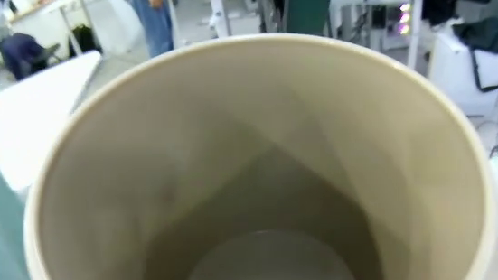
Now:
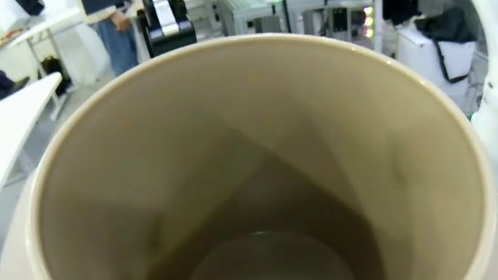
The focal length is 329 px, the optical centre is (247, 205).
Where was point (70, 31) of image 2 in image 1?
[104, 1]
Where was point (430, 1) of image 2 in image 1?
[468, 5]
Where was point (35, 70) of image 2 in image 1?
[66, 38]
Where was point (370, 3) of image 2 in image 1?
[407, 0]
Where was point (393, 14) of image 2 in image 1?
[431, 15]
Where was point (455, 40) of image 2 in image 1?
[490, 50]
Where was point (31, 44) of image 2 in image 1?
[63, 12]
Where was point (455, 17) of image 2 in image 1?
[493, 27]
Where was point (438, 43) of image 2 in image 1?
[474, 52]
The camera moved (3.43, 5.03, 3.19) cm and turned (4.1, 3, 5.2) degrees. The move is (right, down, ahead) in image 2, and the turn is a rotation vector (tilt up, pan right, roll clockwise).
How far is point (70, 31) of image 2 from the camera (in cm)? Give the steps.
Match in image 1: (104, 1)
Lens distortion: too large to triangulate
Estimated depth ≈ 282.9 cm
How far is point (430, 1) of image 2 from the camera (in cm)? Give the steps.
Match in image 1: (468, 5)
Lens distortion: too large to triangulate
Estimated depth ≈ 177.9 cm
